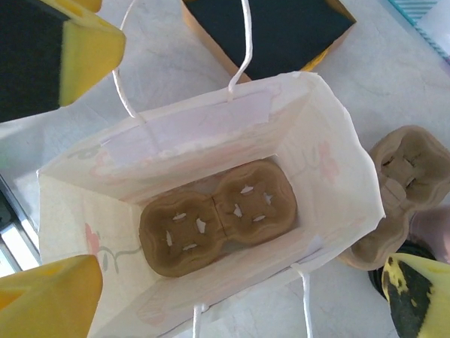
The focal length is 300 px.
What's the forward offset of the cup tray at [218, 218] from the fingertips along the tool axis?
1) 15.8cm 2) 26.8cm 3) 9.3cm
2)

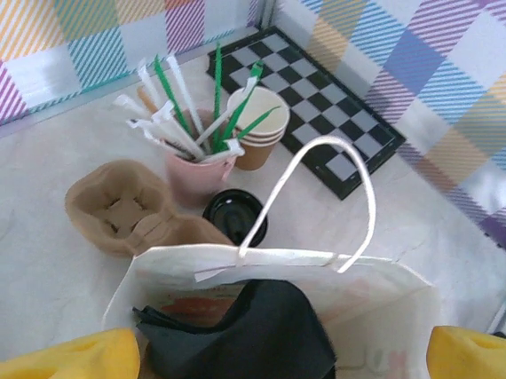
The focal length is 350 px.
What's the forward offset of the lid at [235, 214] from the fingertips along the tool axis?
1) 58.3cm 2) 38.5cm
2)

